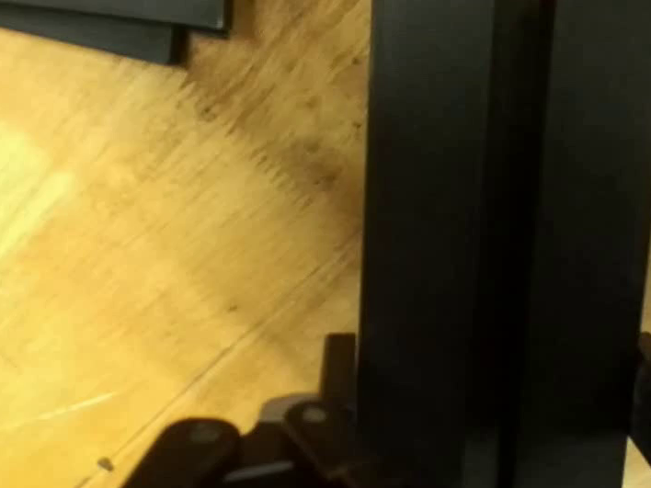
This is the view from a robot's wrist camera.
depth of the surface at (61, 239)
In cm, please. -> 22.1 centimeters
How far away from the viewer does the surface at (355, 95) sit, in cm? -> 20.2 centimeters
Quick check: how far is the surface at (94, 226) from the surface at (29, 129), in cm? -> 3.4 centimeters
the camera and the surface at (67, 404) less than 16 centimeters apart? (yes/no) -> no
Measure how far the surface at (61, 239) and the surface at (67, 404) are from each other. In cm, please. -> 6.0 centimeters
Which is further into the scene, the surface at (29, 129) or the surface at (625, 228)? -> the surface at (29, 129)
